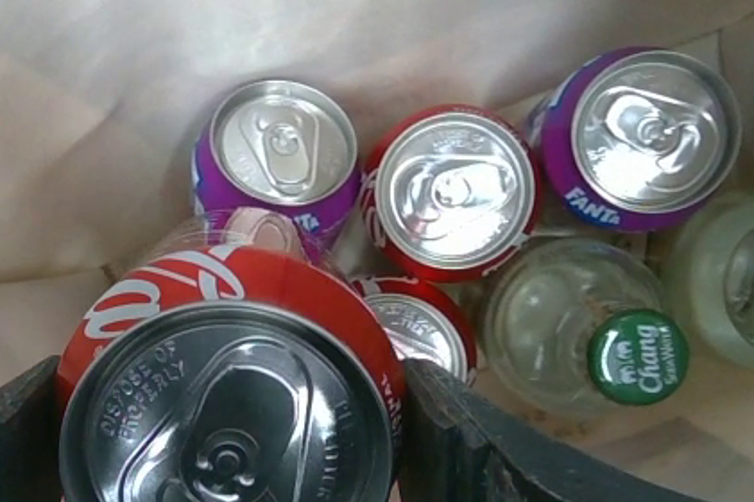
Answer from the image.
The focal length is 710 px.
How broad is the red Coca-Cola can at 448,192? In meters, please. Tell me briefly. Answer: Around 0.061 meters, I'd say.
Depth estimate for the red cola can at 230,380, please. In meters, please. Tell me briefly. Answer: Roughly 0.111 meters.
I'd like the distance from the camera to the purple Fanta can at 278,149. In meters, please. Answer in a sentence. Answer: It's roughly 0.256 meters from the lens.
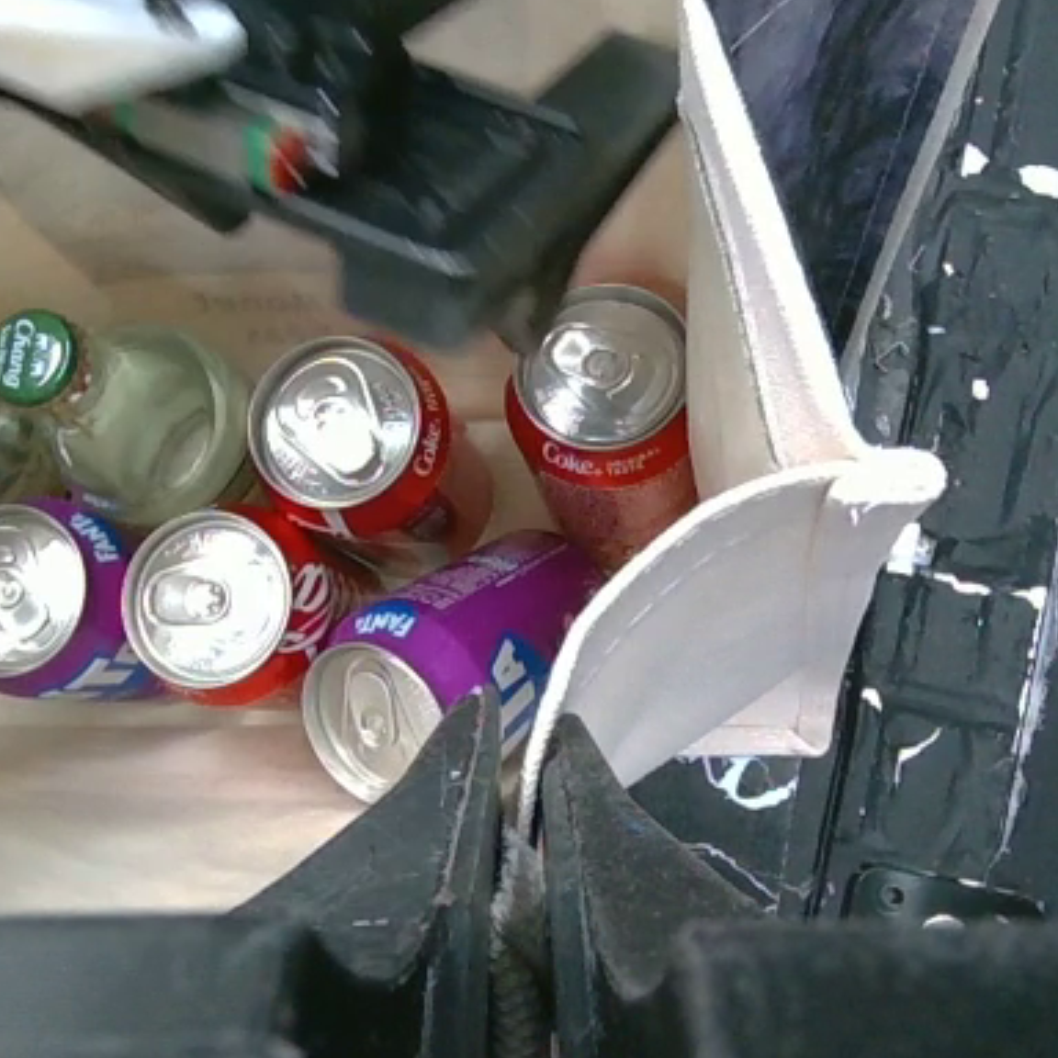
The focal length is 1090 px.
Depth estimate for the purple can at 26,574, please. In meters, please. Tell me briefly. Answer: Roughly 0.335 meters.
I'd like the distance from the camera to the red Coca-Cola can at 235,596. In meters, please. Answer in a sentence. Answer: It's roughly 0.324 meters from the lens.
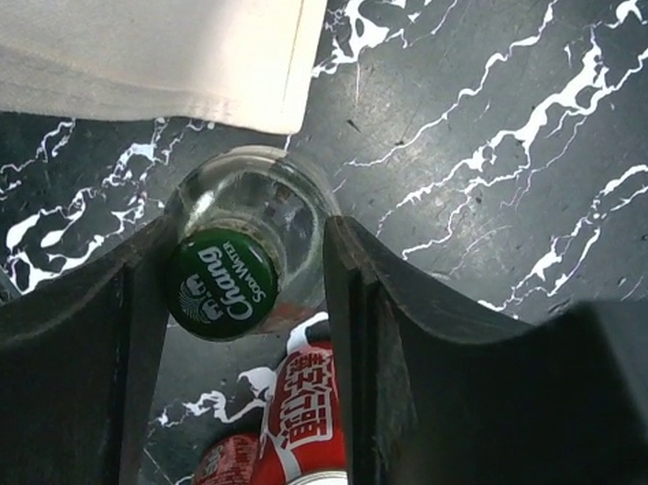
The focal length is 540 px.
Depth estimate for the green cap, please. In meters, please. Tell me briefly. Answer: Roughly 0.130 meters.
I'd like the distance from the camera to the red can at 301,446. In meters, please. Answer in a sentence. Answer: It's roughly 0.190 meters from the lens.
